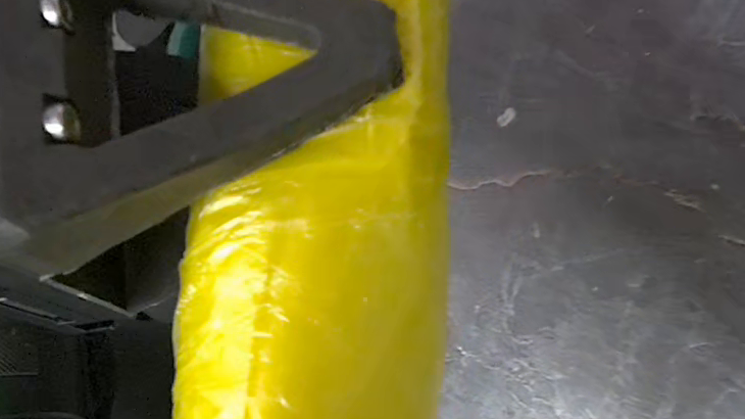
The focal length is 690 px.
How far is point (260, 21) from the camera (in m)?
0.13
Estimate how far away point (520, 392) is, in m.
0.26
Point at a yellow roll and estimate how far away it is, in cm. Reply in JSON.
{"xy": [317, 247], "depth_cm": 13.0}
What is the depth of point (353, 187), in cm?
13.3
